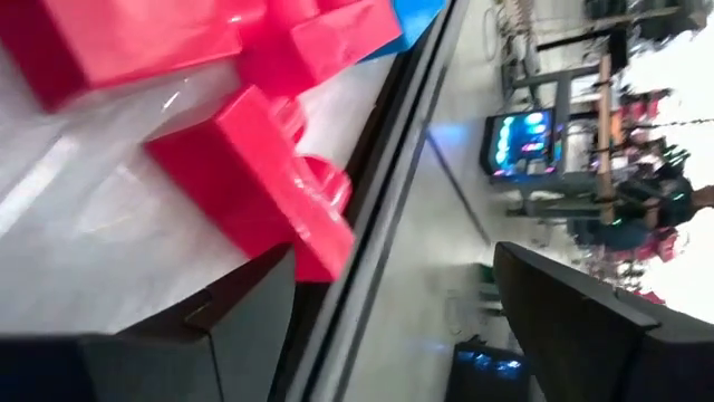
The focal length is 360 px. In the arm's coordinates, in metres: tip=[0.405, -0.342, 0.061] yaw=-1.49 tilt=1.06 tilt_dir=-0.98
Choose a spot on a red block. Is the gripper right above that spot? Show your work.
Red block: at (257, 183)
Where the gripper would land: (326, 256)
Gap right in the picture ≈ -0.028 m
Gap up in the picture ≈ 0.022 m
Picture right, in the arm's axes = (cos(yaw), sin(yaw)) = (cos(-1.49), sin(-1.49)) = (0.081, -0.997)
Picture up, in the arm's axes = (-sin(yaw), cos(yaw)) = (0.997, 0.081)
Move = gap right * picture right + gap up * picture up = -0.028 * (0.081, -0.997) + 0.022 * (0.997, 0.081) = (0.020, 0.030) m
Target = tip + move = (0.405, -0.342) + (0.020, 0.030) = (0.425, -0.312) m
Distance to move = sqrt(0.020^2 + 0.030^2) = 0.036 m
Lined up (within 0.02 m)? 0.036 >= 0.02, so no
